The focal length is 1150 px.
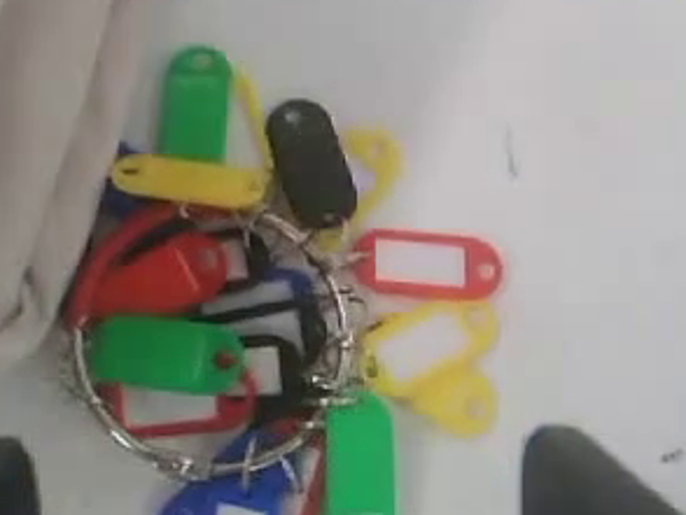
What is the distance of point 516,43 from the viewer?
15.54 inches

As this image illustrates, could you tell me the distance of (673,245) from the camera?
38.3cm

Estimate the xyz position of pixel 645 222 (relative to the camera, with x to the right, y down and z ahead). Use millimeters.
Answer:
(98, -12, 384)

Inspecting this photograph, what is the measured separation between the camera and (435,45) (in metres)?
0.39

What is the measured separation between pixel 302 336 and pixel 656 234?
0.12 metres

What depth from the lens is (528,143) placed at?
0.39m

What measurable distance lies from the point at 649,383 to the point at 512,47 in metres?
0.12

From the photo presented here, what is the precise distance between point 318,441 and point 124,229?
0.09 metres

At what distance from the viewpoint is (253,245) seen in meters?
0.36

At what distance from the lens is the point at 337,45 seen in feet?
1.27

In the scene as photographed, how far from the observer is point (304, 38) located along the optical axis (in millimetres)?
388

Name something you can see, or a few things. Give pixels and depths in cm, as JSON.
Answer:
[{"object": "key tags", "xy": [264, 339], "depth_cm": 35.3}]

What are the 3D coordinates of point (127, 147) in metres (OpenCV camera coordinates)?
(-0.069, -0.035, 0.365)

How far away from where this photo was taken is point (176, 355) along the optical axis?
0.35 meters

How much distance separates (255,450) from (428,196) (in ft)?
0.33
